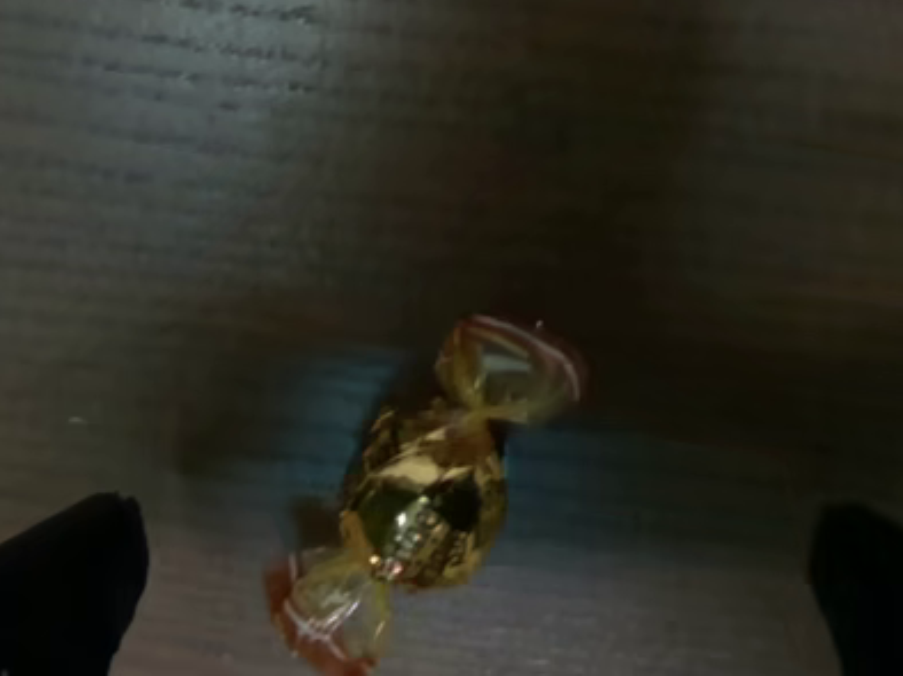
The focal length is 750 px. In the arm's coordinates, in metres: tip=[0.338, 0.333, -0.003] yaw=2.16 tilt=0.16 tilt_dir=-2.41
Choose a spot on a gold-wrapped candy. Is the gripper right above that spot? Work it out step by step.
Gold-wrapped candy: at (422, 516)
Spot straight below the gripper: (488, 500)
Gap right in the picture ≈ -0.007 m
Gap up in the picture ≈ 0.001 m
Picture right, in the arm's axes = (cos(yaw), sin(yaw)) = (cos(2.16), sin(2.16)) = (-0.556, 0.831)
Picture up, in the arm's axes = (-sin(yaw), cos(yaw)) = (-0.831, -0.556)
Move = gap right × picture right + gap up × picture up = -0.007 × (-0.556, 0.831) + 0.001 × (-0.831, -0.556) = (0.003, -0.006) m
Target = tip + move = (0.338, 0.333) + (0.003, -0.006) = (0.341, 0.327) m
Length of the move = √(0.003² + (-0.006)²) = 0.007 m
Lined up (within 0.02 m)? 0.007 < 0.02, so yes
